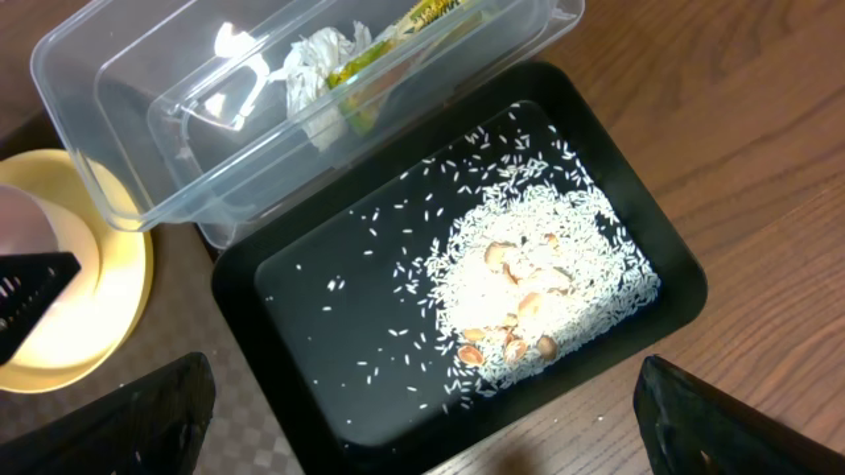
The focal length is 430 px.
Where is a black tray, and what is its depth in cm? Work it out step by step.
Pixel: (304, 343)
Opposite edges: (266, 395), (634, 175)
Span in the image = sqrt((634 - 266)**2 + (395 - 175)**2) = 429 px
True span ~ 28.2 cm
Depth = focal length * true span / span in the image = 430 * 28.2 / 429 = 28.3 cm
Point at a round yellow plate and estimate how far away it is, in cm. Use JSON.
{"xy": [40, 170], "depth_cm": 35.2}
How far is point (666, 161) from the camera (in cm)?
29.0
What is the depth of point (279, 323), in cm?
31.7
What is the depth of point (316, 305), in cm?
31.4
